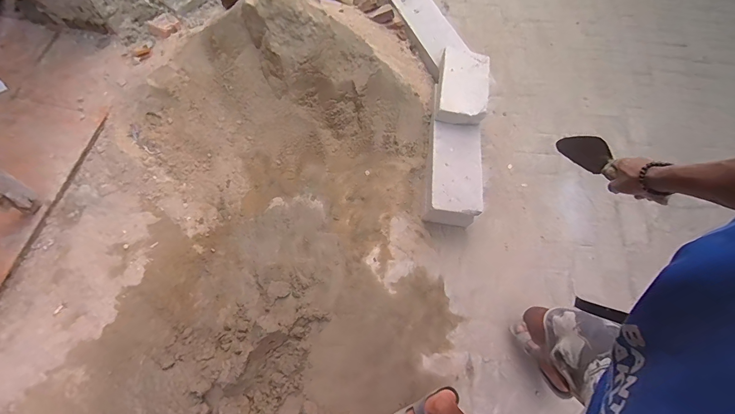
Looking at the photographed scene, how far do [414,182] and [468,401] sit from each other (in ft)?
2.653

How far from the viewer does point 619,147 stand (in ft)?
4.596

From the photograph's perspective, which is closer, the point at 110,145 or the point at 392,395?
the point at 392,395

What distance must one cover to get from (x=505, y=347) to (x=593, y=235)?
0.564 meters

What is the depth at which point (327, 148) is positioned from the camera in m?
1.470

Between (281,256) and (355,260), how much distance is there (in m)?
0.291

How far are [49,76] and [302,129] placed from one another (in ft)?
3.248

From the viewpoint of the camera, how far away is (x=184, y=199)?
50.05 inches

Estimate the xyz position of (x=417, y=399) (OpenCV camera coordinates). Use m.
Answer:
(0.161, 0.621, 1.076)

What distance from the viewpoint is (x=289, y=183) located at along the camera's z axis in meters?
1.428

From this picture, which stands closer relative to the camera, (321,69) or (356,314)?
(356,314)

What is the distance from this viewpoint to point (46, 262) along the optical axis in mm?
1093

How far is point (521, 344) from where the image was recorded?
111.4 centimetres

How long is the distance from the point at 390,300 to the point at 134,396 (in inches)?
34.11

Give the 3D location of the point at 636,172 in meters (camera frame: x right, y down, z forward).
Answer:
(0.459, -0.058, 0.568)

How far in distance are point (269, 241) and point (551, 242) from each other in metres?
1.105

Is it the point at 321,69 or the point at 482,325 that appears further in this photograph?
the point at 321,69

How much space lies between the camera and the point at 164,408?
1.014 m

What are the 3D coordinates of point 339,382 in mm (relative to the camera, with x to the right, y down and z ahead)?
(-96, 592, 1125)

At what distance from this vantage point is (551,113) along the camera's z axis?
1473mm

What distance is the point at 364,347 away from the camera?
1.169 meters
